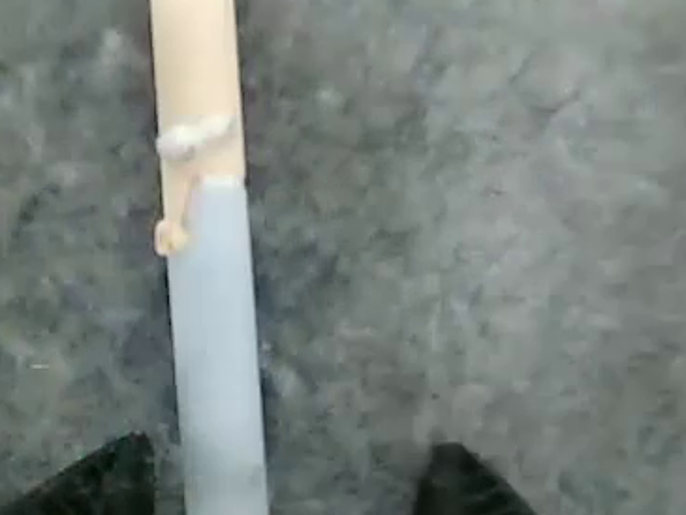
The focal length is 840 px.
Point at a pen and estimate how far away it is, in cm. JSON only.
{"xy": [217, 346], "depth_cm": 12.7}
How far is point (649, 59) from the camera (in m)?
0.134
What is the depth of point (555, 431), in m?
0.133
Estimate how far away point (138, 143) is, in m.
0.138
